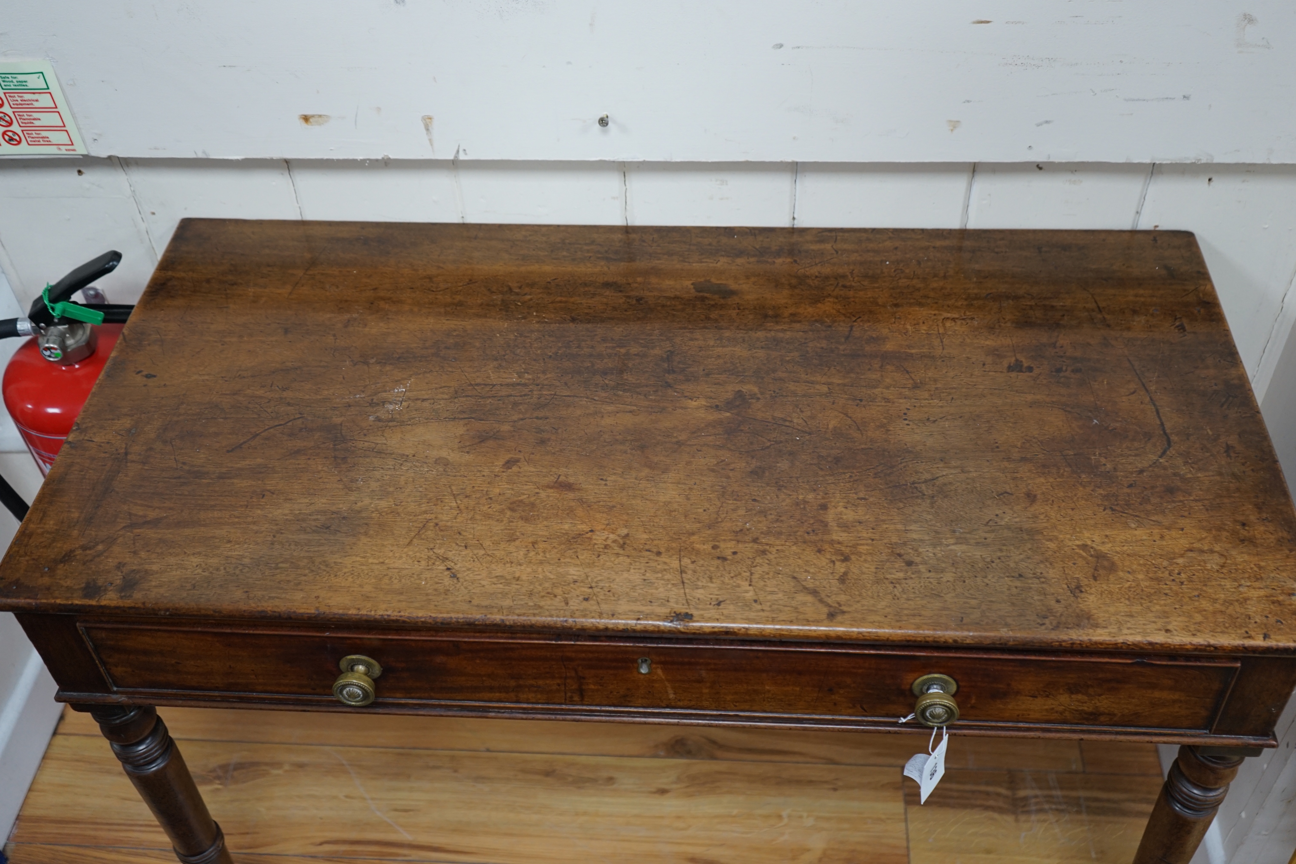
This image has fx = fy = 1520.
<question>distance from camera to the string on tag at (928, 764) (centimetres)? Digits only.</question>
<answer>115.7</answer>
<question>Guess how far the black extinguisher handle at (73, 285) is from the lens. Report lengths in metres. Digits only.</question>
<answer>1.324</answer>
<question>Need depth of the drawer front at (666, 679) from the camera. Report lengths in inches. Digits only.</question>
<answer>44.9</answer>
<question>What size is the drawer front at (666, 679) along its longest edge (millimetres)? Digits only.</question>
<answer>841</answer>
